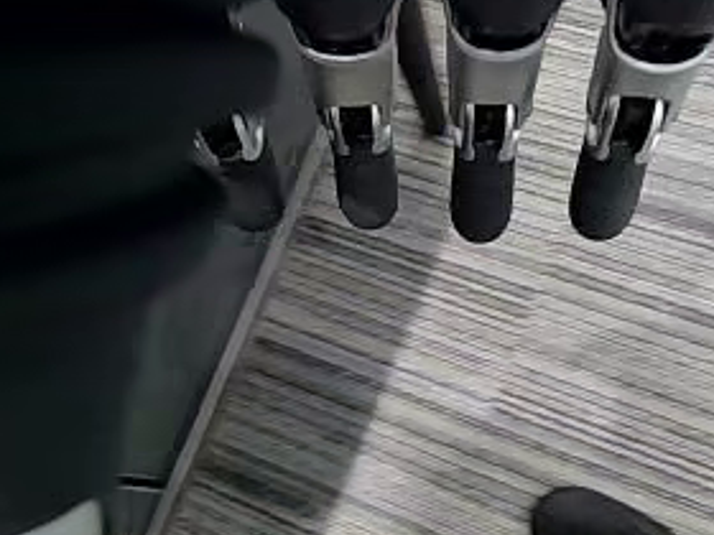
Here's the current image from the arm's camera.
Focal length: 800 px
Prompt: distance the spot at pixel (462, 199) and the spot at pixel (355, 342)
(Unit: inches) Roughly is fine.
Response: 18 inches.

Prompt: Let me know the depth of the spot at pixel (567, 503). (Unit: inches) Roughly is fine.
Response: 22 inches.

Prompt: Tell me: the spot at pixel (350, 1) or the spot at pixel (355, 342), which is nearer the camera?
Response: The spot at pixel (350, 1).

Prompt: Along the viewing direction, how far away is the spot at pixel (159, 284)? (Unit: inches) Roughly is fine.
Response: 3 inches.

